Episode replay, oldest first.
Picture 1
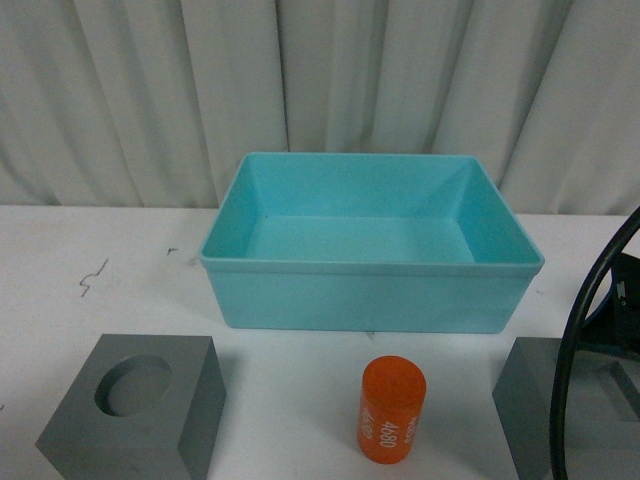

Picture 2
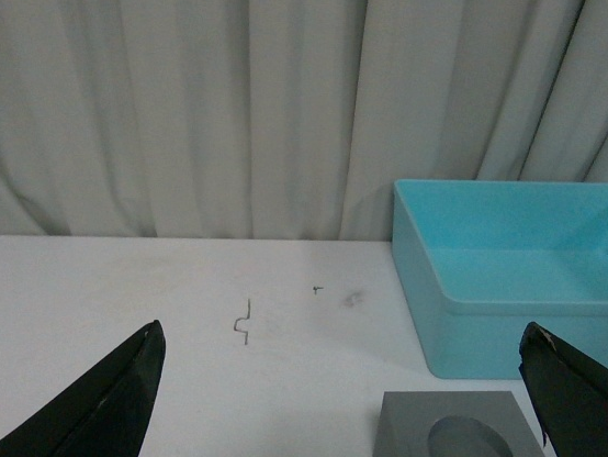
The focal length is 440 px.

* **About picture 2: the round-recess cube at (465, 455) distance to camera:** 0.28 m.
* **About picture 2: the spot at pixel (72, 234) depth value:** 0.60 m.
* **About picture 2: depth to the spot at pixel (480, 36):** 0.47 m.
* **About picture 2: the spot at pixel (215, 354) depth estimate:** 0.43 m.
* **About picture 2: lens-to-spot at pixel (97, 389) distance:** 0.07 m.
